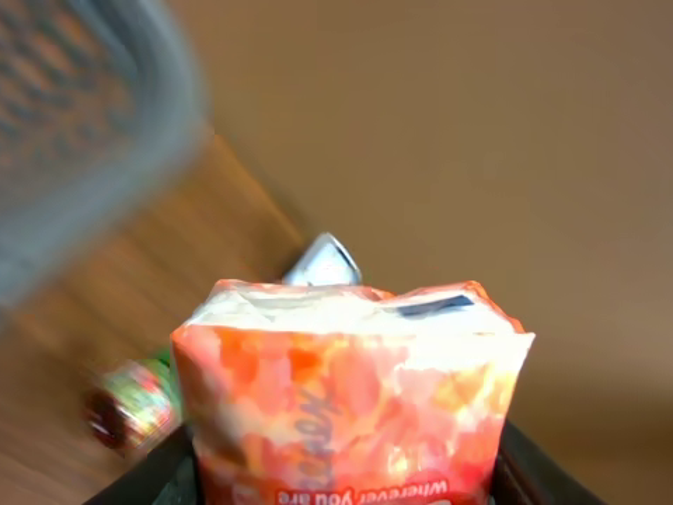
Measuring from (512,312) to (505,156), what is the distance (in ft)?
1.009

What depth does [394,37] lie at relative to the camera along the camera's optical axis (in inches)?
21.13

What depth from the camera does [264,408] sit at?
67mm

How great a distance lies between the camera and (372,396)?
67mm

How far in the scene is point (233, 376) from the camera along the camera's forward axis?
67 mm

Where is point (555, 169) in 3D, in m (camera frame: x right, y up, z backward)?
(0.290, 0.110, -0.590)

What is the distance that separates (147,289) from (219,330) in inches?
18.81

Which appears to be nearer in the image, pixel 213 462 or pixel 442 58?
pixel 213 462

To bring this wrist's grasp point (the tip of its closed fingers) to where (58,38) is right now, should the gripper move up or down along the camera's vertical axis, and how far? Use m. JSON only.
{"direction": "up", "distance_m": 0.150}

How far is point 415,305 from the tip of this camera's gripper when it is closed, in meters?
0.031

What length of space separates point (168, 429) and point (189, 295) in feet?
0.563

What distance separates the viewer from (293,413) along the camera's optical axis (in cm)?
6.7

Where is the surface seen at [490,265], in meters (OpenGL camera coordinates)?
(0.248, -0.021, -0.727)

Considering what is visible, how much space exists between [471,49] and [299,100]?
0.232 m

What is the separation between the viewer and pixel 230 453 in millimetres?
69

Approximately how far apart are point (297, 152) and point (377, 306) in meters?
0.622

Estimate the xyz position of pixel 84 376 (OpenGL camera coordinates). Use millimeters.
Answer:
(-234, -115, -427)

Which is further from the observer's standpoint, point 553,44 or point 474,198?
point 474,198

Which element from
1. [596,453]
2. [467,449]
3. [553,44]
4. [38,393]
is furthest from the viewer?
[596,453]

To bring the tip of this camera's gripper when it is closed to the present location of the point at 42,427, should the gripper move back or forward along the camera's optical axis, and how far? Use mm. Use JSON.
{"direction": "forward", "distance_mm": 293}

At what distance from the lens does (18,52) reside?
264 mm

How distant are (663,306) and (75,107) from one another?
809 mm

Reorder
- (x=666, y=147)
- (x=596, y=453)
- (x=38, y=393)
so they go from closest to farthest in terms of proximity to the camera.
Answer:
(x=38, y=393) → (x=666, y=147) → (x=596, y=453)

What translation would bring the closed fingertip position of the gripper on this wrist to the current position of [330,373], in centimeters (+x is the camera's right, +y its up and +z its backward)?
(-0.3, 1.6, 2.9)

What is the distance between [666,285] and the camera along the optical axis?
0.665 meters

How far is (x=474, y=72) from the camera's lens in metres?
0.539

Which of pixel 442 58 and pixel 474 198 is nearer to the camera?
pixel 442 58
